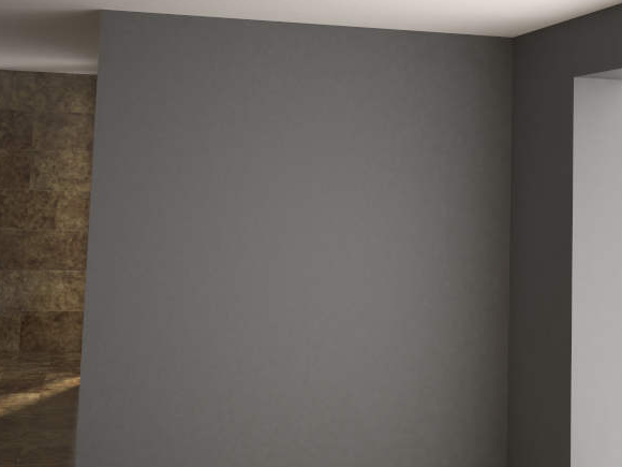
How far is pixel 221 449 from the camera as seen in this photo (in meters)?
5.09

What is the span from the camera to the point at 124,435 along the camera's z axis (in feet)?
16.3

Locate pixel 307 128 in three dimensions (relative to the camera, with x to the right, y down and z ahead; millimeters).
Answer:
(-20, -574, 5053)

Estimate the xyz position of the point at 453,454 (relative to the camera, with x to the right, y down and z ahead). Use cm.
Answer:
(79, 119, 536)

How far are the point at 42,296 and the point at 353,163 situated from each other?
4.43m

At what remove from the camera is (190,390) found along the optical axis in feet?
16.5

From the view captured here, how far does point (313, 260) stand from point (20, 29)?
235cm

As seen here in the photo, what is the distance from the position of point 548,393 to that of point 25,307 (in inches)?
206

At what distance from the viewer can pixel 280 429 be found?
515 centimetres

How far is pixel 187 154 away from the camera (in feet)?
16.2

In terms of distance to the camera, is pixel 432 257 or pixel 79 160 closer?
pixel 432 257

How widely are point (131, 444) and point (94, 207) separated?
1.22 metres

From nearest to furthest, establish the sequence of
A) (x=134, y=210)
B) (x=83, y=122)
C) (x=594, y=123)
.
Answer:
(x=594, y=123) < (x=134, y=210) < (x=83, y=122)

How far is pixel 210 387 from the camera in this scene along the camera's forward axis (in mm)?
5054

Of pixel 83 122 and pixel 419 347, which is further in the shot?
pixel 83 122

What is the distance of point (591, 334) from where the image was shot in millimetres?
4660

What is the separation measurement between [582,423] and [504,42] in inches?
82.3

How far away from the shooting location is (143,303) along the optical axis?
16.2 ft

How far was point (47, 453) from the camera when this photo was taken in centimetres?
571

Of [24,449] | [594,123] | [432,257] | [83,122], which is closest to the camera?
[594,123]

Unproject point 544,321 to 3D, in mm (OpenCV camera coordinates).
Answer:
(1212, 446, 4927)

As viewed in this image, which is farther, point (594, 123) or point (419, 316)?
point (419, 316)

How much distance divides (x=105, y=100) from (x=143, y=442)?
177cm
